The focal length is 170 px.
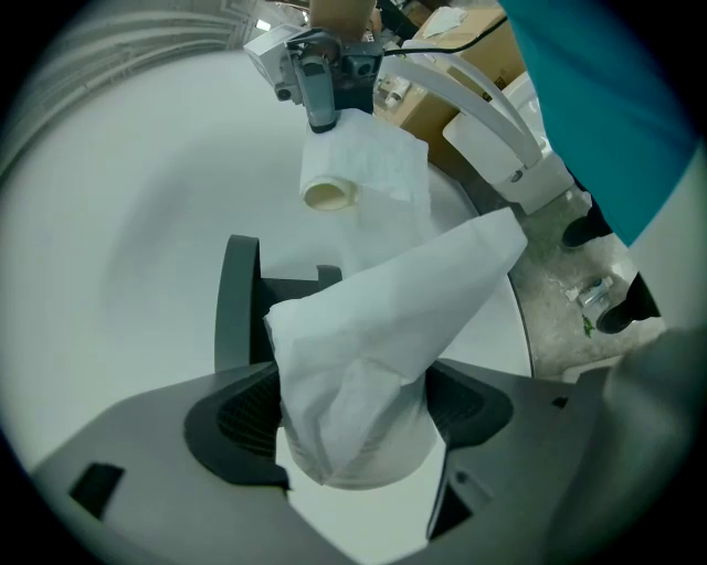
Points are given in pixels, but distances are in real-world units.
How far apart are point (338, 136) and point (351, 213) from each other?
6.30 inches

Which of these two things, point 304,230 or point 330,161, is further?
point 304,230

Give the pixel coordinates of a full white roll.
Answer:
[365,419]

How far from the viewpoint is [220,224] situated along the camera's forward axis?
19.5cm

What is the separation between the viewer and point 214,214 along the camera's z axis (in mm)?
196

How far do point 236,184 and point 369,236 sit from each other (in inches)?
10.00

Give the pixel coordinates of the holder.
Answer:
(239, 298)

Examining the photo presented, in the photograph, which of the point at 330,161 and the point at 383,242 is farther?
the point at 383,242

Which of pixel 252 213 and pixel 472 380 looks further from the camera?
pixel 252 213

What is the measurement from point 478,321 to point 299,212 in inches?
16.20

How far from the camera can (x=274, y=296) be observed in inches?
7.21

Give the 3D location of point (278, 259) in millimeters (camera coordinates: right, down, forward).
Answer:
(-101, -29, 210)

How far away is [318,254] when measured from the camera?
236 millimetres

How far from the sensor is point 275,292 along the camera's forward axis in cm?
18.5

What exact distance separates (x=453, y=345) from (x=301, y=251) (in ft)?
0.991

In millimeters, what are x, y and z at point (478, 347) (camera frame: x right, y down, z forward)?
(256, 135, 284)

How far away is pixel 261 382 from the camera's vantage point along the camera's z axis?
0.072 metres

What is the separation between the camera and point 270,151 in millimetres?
293

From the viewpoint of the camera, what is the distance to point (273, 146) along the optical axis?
0.305 metres
